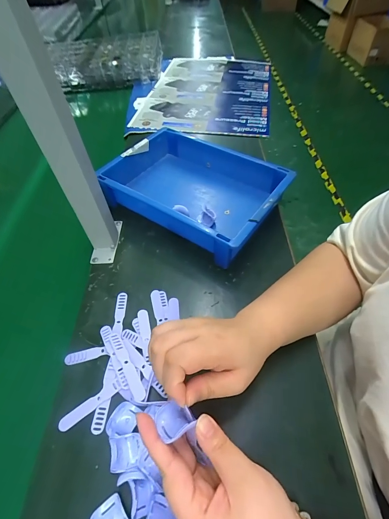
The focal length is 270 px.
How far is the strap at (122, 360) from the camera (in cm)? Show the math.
Edges: (104, 326), (142, 402)
True span: about 10.7 cm
Apparent span = sqrt((142 - 104)^2 + (402 - 326)^2) = 85 px
Distance = focal length * true span / apparent span = 270 * 10.7 / 85 = 34.0 cm
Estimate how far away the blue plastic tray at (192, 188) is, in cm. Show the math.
Edges: (108, 162), (249, 239)
True span: about 29.4 cm
Apparent span = sqrt((249 - 108)^2 + (239 - 162)^2) = 161 px
Distance = focal length * true span / apparent span = 270 * 29.4 / 161 = 49.3 cm
